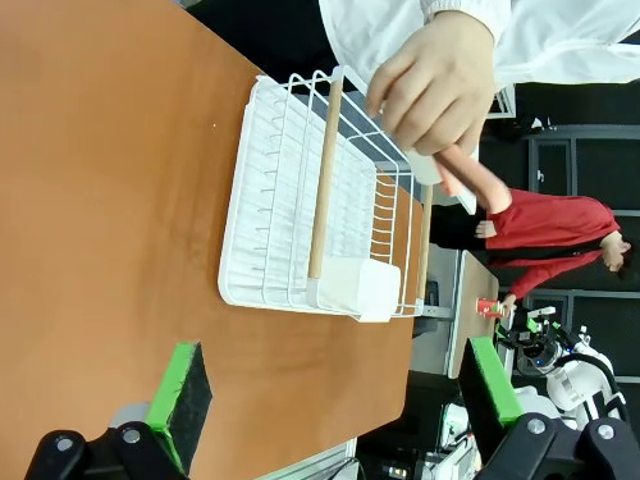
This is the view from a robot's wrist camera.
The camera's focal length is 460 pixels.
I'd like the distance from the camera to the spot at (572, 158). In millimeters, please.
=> 4685 millimeters
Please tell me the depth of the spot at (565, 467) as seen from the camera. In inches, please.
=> 3.6 inches
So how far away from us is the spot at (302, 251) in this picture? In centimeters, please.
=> 73.1 centimeters
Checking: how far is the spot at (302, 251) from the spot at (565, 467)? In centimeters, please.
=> 64.5 centimeters
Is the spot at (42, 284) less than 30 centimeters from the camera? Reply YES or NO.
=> NO
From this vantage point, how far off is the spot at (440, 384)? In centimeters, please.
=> 216.0 centimeters
